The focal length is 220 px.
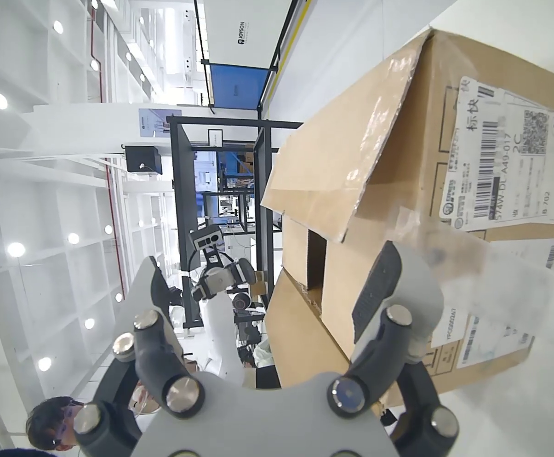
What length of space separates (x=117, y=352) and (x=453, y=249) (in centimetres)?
16.8

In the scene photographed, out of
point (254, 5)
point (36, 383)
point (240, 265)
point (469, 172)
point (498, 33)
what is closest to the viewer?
point (469, 172)

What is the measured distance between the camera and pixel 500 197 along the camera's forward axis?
0.125 m

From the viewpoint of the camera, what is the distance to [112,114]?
10.597 ft

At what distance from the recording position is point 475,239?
12.8 cm

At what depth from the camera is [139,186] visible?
4.594 m

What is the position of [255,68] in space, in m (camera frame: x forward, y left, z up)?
(2.999, 0.308, 2.153)

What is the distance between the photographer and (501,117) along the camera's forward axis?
11.4 centimetres

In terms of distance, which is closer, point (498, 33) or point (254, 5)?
point (498, 33)

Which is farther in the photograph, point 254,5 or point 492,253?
point 254,5

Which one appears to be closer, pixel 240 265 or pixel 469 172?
pixel 469 172

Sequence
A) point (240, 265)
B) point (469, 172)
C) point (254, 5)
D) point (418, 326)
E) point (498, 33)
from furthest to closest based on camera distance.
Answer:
point (254, 5)
point (240, 265)
point (498, 33)
point (469, 172)
point (418, 326)

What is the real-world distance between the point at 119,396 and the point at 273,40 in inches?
133.47

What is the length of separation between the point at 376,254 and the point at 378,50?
5.104ft

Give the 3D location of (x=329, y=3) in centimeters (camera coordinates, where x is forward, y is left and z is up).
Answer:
(166.1, -41.0, 176.0)

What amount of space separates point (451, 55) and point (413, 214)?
82mm

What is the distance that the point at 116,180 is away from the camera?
4367 millimetres

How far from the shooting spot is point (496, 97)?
0.112 metres

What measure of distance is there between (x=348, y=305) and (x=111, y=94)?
5539mm

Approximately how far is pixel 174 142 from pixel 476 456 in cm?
101.6

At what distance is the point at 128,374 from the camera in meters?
0.070

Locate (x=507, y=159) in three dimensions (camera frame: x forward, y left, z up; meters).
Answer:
(0.118, -0.130, 0.039)

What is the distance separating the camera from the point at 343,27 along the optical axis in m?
1.514
